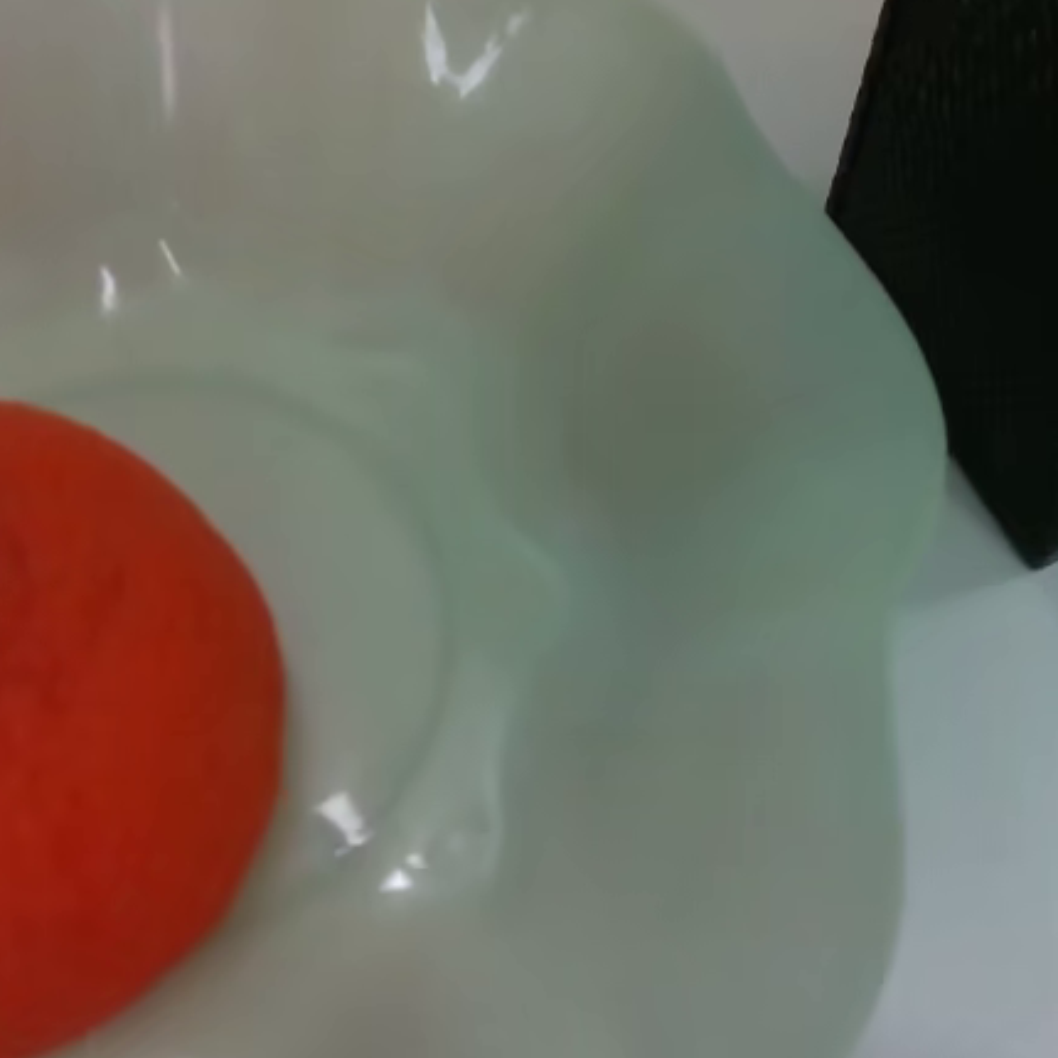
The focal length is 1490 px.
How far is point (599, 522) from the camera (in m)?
0.236
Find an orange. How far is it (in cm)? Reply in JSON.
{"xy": [65, 795], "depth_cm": 16.6}
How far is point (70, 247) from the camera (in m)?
0.249
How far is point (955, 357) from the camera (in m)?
0.236
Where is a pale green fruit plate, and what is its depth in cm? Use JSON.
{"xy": [717, 503], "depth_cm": 22.2}
